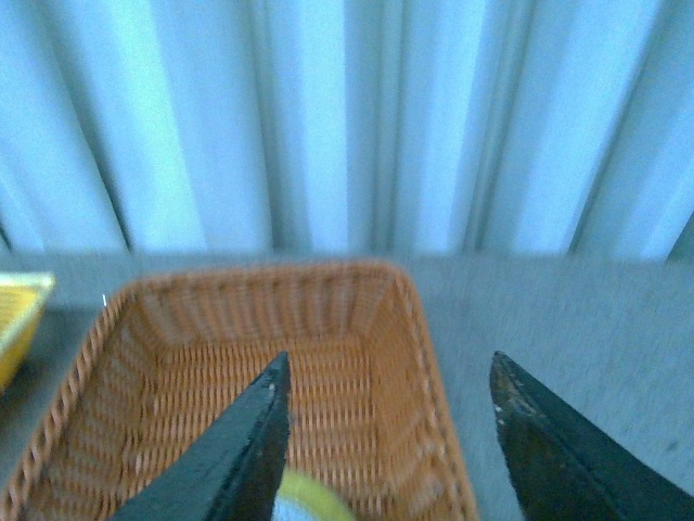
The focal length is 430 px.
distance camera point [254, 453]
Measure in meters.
Maybe 0.07 m.
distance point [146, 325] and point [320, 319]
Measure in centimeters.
14 cm
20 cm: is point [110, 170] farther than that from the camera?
Yes
